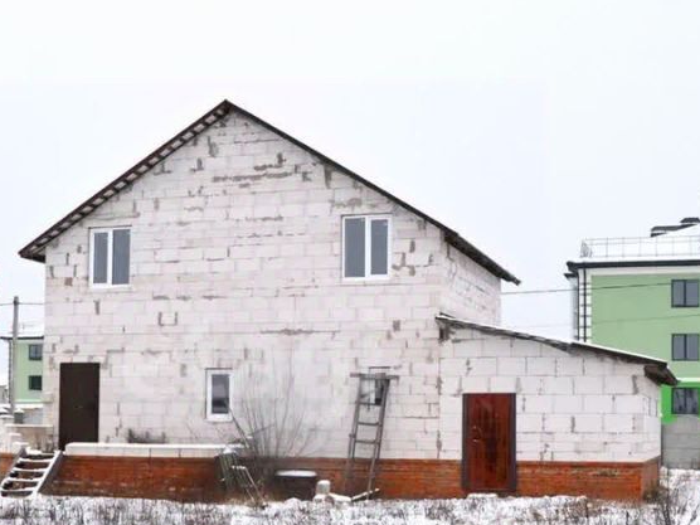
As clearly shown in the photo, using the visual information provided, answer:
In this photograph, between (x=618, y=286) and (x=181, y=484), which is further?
(x=618, y=286)

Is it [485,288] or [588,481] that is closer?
[588,481]

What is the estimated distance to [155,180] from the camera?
28763 mm

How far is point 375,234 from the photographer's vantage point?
27712mm

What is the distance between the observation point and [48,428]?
28937mm

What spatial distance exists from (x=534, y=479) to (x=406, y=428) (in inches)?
99.2

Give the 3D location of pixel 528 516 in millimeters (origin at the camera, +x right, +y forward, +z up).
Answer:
(2636, 21969, -3778)

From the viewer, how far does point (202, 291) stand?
2833 centimetres

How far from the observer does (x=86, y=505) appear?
24.1 meters

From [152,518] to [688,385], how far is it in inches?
1663

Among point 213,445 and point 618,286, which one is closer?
point 213,445

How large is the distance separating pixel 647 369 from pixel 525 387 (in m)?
2.16

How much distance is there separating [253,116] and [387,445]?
6759mm

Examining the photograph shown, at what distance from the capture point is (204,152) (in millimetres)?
28519

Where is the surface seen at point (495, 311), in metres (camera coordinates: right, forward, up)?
(3.21, 32.60, -1.08)

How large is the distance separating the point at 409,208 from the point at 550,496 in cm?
582

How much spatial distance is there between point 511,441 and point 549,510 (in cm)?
352

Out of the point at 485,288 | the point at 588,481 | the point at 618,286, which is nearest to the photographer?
the point at 588,481

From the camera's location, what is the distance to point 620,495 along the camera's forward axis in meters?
26.0

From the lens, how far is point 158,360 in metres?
28.4

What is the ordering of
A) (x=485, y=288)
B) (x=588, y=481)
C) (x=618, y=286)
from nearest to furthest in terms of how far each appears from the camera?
(x=588, y=481)
(x=485, y=288)
(x=618, y=286)

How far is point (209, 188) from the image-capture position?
28.4m

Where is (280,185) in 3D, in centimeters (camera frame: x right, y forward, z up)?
(-135, 2802, 148)
